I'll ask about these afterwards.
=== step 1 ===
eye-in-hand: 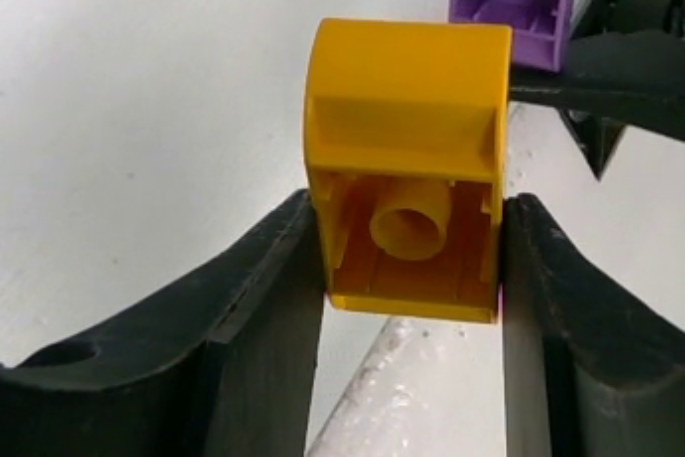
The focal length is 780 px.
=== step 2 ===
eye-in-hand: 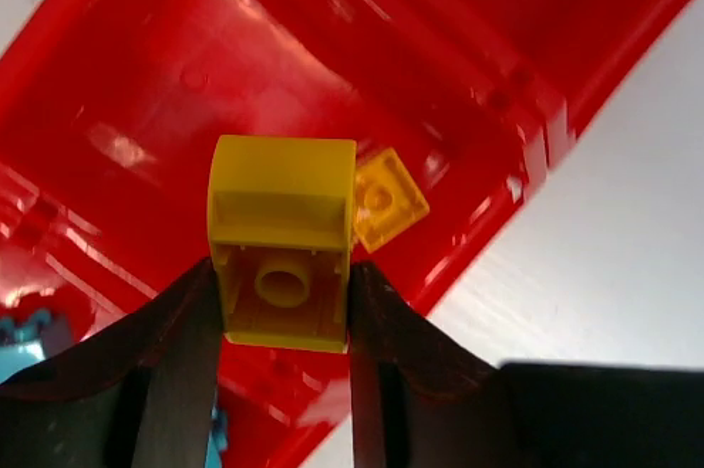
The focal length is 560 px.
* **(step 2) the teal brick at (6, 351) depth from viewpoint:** 22.0 cm
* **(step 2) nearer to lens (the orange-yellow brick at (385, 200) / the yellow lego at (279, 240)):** the yellow lego
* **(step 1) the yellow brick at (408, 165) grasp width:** 3.1 cm
